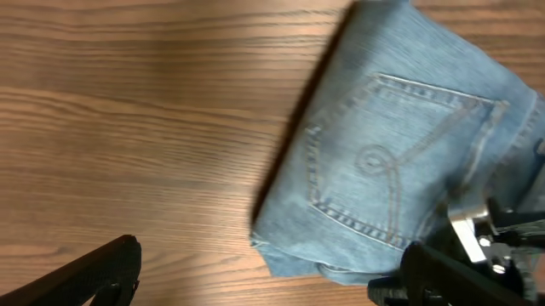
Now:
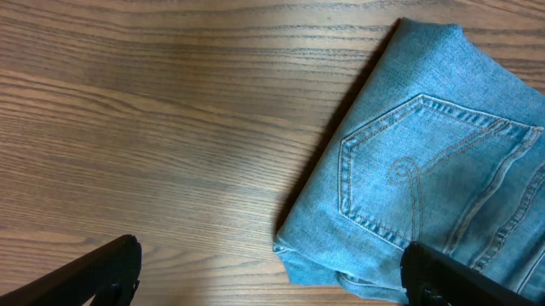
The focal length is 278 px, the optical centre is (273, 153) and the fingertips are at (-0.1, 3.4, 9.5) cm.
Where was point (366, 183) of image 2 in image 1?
[333, 173]
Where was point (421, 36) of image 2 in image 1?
[373, 14]
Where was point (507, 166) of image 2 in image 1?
[479, 146]
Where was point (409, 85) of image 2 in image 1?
[363, 65]
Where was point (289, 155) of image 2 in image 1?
[258, 147]
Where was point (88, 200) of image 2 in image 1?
[56, 209]
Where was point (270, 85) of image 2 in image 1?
[229, 77]
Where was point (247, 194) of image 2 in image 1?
[219, 190]
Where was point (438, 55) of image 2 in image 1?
[388, 31]
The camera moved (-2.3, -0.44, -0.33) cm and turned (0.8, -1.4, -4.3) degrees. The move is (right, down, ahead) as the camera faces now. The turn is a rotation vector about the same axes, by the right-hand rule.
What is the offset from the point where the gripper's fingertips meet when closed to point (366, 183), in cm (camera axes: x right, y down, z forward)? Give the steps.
Same point in image 1: (333, 173)
Lens distortion: small
Without the rotation = (333, 173) rotated by (-0.8, 1.4, 4.3) degrees = (338, 182)
Disparity in x = 338 − 366 = -28 px
Pixels from centre = 338 − 273 = 65 px
Depth = (focal length × move right − pixels from centre × move ahead) / disparity = (278 × (-2.3) − 65 × (-0.33)) / (-28) = (-639.4 − (-21.45)) / (-28) = -617.95 / (-28) = 22.1 cm
Right of the camera = (x − centre x) × depth / focal length = (366 − 273) × 22.1 / 278 = 7.4 cm
Down from the camera = (y − centre y) × depth / focal length = (183 − 153) × 22.1 / 278 = 2.4 cm
Offset = (right, down, depth) − fingertips = (7.4, 2.4, 22.1) − (-0.1, 3.4, 9.5) = (7.5, -1.0, 12.6) cm
Between the fingers? no
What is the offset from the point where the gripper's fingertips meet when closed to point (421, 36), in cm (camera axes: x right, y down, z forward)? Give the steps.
Same point in image 1: (373, 14)
Lens distortion: small
Without the rotation = (373, 14) rotated by (-0.8, 1.4, 4.3) degrees = (390, 26)
Disparity in x = 390 − 421 = -31 px
Pixels from centre = 390 − 273 = 117 px
Depth = (focal length × move right − pixels from centre × move ahead) / disparity = (278 × (-2.3) − 117 × (-0.33)) / (-31) = (-639.4 − (-38.61)) / (-31) = -600.79 / (-31) = 19.4 cm
Right of the camera ≈ 10.5 cm
Down from the camera ≈ -8.4 cm
Offset = (right, down, depth) − fingertips = (10.5, -8.4, 19.4) − (-0.1, 3.4, 9.5) = (10.6, -11.8, 9.9) cm
Between the fingers? no
